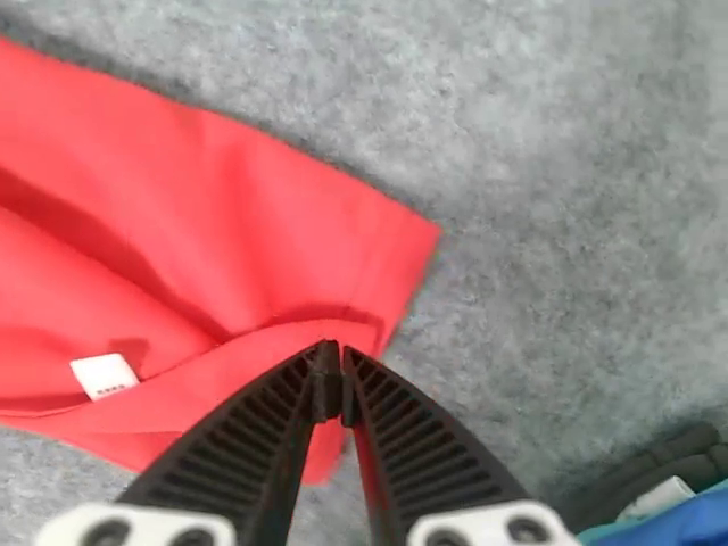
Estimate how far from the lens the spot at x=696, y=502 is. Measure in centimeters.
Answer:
Close to 17.2 cm.
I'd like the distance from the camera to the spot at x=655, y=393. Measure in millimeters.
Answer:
It's about 203 mm away.
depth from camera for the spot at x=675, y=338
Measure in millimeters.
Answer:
It's 198 mm away.
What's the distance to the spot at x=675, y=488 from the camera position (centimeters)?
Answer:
That's 19.0 cm.
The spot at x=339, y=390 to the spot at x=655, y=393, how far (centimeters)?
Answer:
Estimated: 14.5 cm.
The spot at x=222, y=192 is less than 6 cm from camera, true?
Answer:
No
